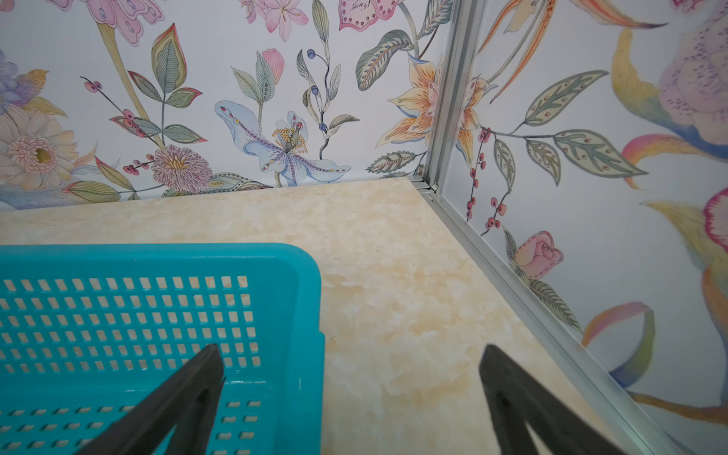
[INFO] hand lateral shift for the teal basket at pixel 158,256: 11.7 cm left.
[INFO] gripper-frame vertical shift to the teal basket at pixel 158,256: 0.2 cm up.
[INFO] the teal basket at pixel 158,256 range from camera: 14.9 cm.
